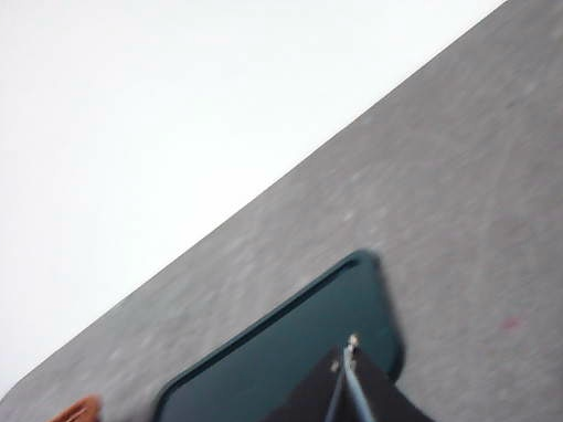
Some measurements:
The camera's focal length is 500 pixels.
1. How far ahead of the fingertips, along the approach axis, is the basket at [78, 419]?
25.4cm
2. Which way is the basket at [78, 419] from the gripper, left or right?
left
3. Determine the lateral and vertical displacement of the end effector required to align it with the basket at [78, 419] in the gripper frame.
23.2cm to the left and 21.2cm down
